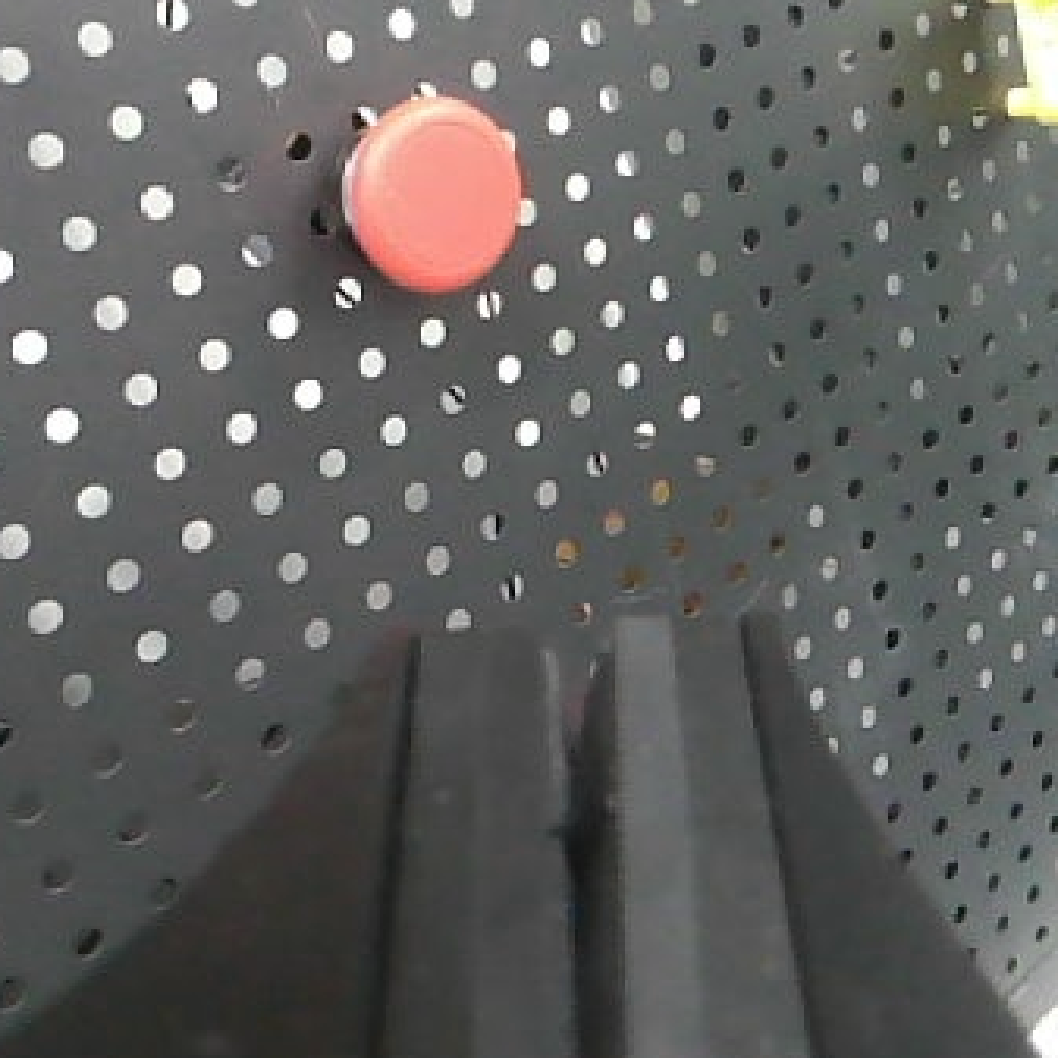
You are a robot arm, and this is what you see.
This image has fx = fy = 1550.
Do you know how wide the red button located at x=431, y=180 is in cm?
3.8 centimeters
